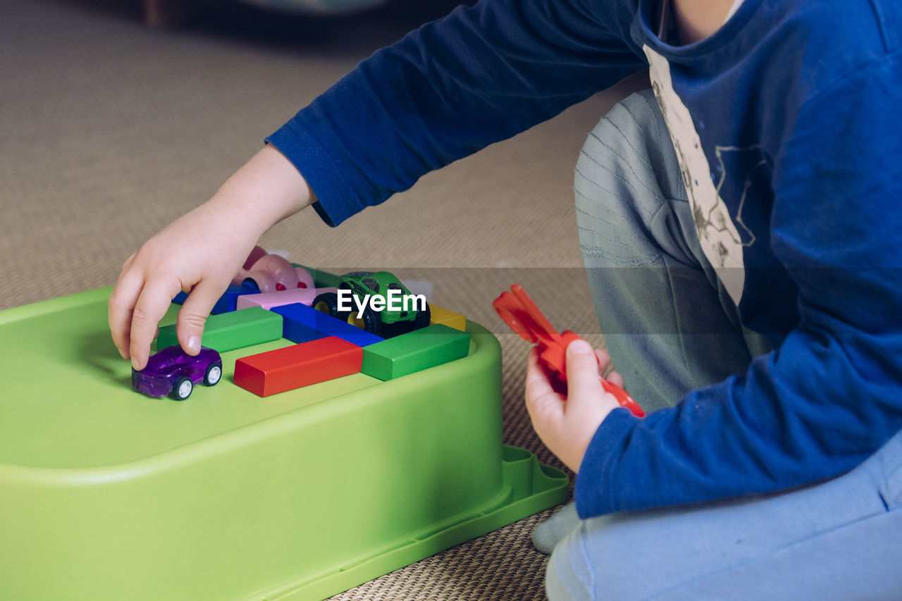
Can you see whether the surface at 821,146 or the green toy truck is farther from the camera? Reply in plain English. Between the surface at 821,146 and the green toy truck, the greater distance from the camera belongs to the green toy truck.
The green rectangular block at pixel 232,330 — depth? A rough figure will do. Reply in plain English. The range from the camera to the green rectangular block at pixel 232,330 is 78 cm.
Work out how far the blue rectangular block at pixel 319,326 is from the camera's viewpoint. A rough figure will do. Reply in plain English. Seen from the camera, the blue rectangular block at pixel 319,326 lies at a depth of 79 cm.
